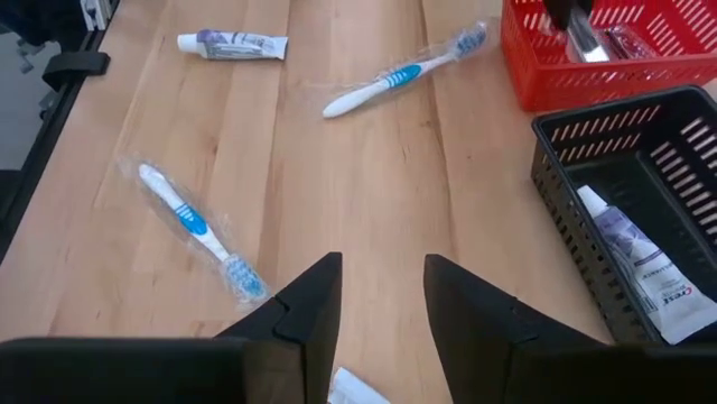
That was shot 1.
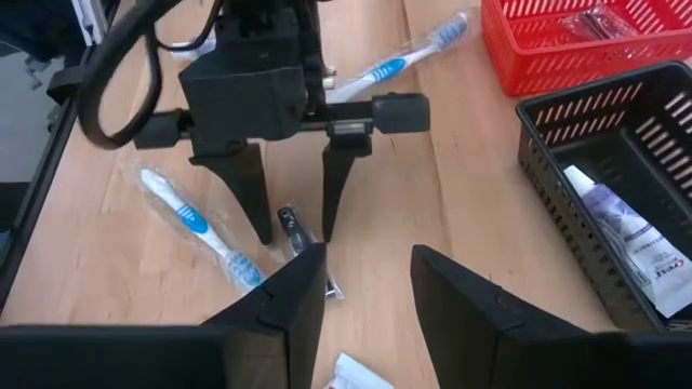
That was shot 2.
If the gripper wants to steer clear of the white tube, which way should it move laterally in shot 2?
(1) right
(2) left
(2) left

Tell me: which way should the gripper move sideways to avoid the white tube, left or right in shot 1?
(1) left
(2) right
(1) left

